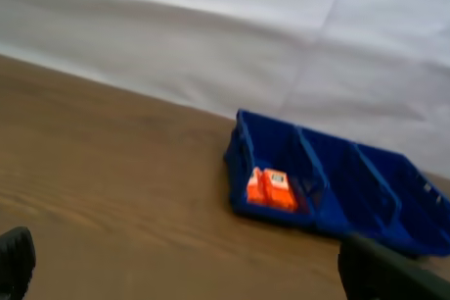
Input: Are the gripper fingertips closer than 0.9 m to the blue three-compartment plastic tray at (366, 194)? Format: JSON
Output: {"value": true}
